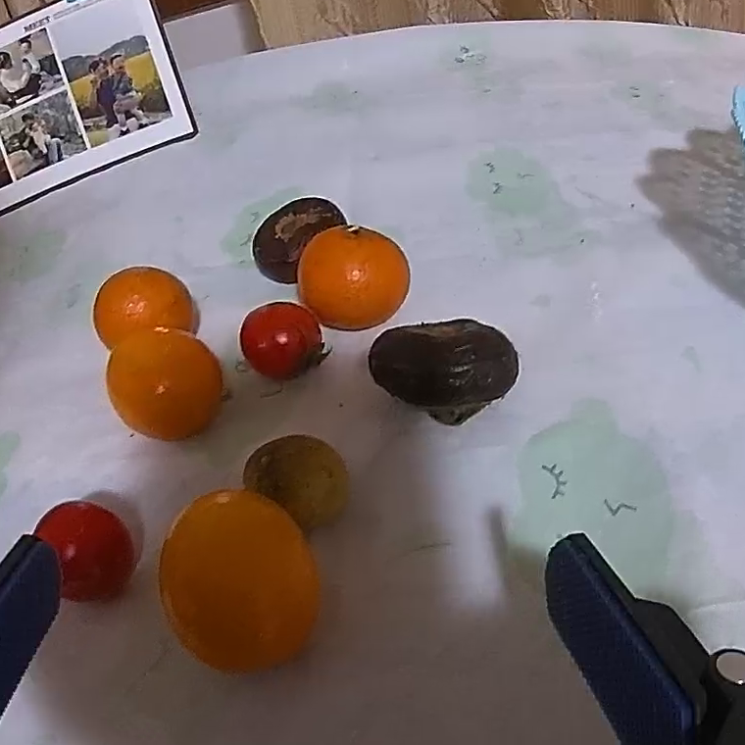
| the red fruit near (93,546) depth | 15.2 cm |
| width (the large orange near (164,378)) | 3.8 cm |
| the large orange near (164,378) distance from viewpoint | 18.3 cm |
